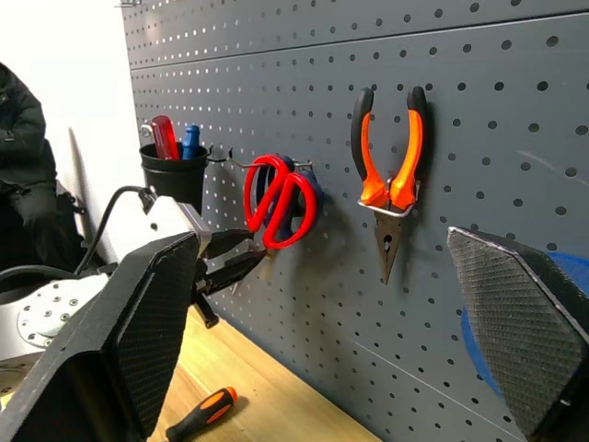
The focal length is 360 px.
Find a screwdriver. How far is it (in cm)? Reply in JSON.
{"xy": [219, 402], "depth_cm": 41.2}
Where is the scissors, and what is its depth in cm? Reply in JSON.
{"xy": [289, 193], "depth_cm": 33.8}
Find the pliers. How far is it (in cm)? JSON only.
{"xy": [391, 198], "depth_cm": 28.6}
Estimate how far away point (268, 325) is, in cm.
52.3
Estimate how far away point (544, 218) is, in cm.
23.4
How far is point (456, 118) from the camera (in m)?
0.259
